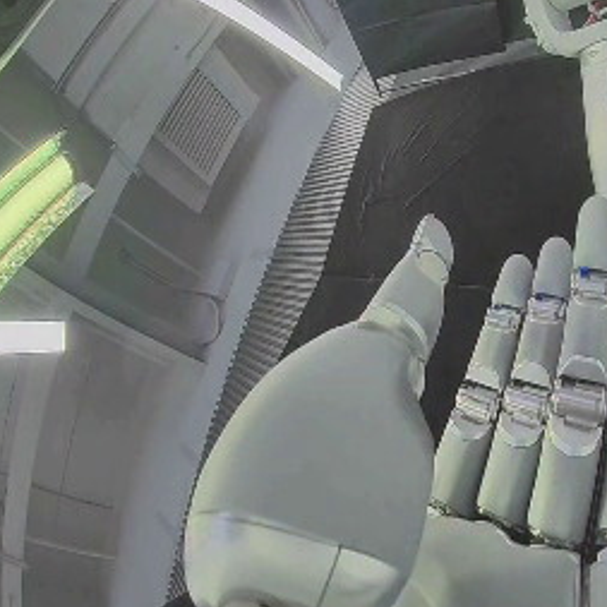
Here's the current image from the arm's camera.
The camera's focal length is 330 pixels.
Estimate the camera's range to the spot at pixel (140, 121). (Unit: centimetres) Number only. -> 163.0
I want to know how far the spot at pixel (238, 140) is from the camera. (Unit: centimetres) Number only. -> 209.4
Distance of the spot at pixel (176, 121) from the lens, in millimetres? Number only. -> 1871
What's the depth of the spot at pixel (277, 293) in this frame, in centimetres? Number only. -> 161.6
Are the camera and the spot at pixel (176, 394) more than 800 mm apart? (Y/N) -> Y
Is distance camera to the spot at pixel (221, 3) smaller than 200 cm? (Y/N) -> Y
